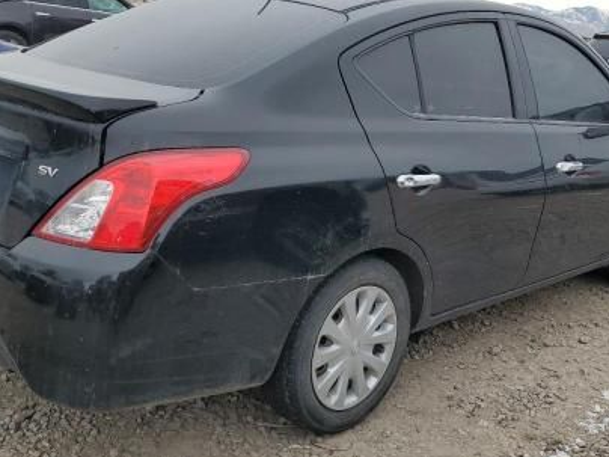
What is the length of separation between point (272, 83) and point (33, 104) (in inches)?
28.6

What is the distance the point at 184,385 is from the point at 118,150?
2.35 ft

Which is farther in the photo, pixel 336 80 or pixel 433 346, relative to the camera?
pixel 433 346

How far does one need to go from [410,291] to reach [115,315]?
1.29 m

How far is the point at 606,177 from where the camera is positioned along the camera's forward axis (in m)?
3.92

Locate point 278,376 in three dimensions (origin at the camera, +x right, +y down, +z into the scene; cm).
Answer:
(-9, 49, 265)

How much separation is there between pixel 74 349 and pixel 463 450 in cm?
148

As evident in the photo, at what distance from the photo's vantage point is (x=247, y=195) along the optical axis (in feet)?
7.62

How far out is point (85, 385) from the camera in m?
2.20

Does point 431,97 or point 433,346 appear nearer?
point 431,97

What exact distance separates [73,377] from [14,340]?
217 millimetres

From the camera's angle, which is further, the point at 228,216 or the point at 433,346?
the point at 433,346

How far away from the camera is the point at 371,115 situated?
2772mm

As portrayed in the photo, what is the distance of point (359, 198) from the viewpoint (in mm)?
2634

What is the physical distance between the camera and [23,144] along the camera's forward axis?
7.57 ft

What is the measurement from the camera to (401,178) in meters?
2.78

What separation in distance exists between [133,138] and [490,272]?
5.78 feet

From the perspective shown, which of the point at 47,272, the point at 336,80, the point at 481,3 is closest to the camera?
the point at 47,272

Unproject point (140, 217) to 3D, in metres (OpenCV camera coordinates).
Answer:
(-0.44, -0.03, 2.15)

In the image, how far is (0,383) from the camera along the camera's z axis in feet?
9.90

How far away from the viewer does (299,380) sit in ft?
8.66

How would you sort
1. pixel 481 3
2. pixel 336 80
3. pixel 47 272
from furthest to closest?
pixel 481 3, pixel 336 80, pixel 47 272

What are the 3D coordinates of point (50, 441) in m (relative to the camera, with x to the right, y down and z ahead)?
(-0.86, 0.72, 2.70)
